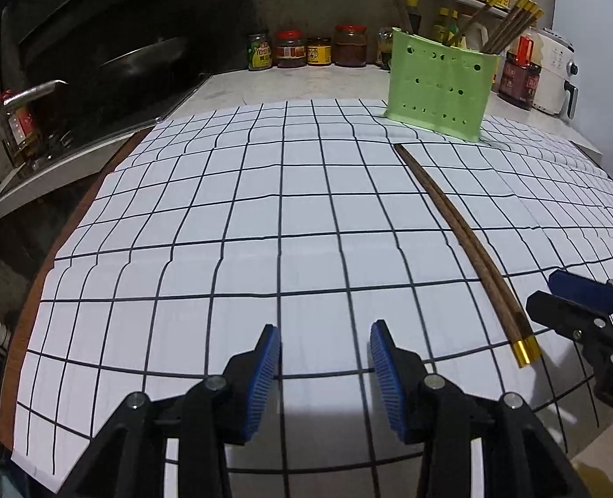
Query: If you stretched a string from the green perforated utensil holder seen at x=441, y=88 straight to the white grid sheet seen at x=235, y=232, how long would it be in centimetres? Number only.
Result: 30.7
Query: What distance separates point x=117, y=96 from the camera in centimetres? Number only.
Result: 45.5
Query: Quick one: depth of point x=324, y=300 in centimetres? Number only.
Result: 15.1
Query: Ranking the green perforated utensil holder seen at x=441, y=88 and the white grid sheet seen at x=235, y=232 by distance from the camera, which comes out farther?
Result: green perforated utensil holder
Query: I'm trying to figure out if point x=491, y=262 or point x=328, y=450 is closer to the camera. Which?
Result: point x=328, y=450
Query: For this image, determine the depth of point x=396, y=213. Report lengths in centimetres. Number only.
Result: 20.1
